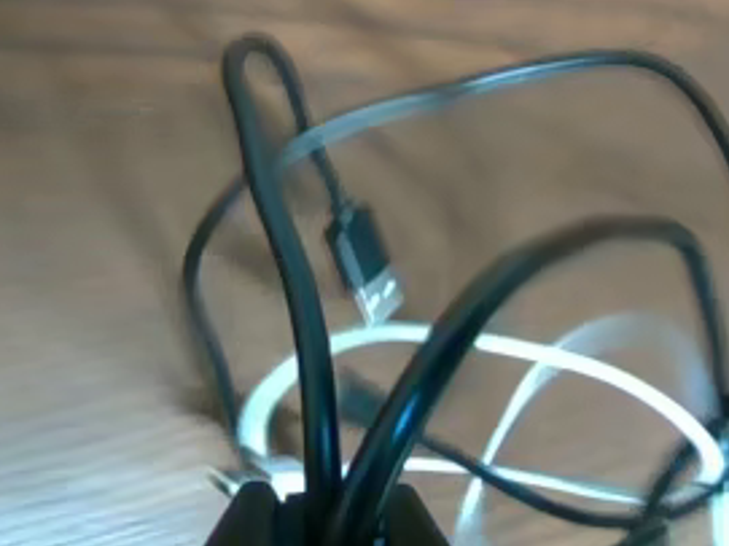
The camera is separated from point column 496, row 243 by 30 centimeters.
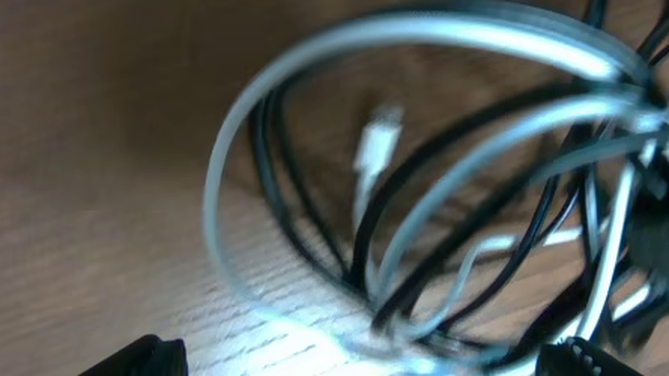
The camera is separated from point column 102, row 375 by 8 centimeters.
